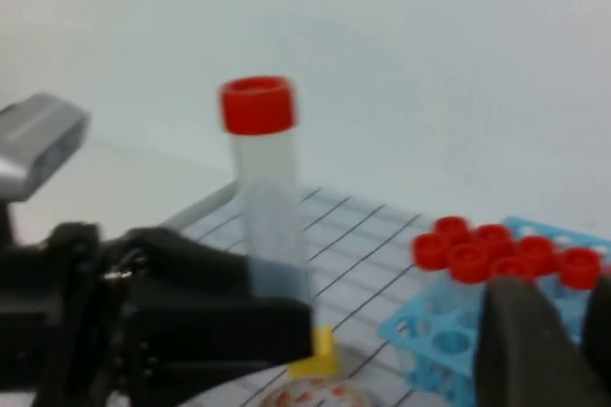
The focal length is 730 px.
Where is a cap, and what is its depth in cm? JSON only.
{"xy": [467, 260], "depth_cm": 53.2}
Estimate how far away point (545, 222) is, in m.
0.68
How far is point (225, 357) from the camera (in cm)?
29.0
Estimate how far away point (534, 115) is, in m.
0.65
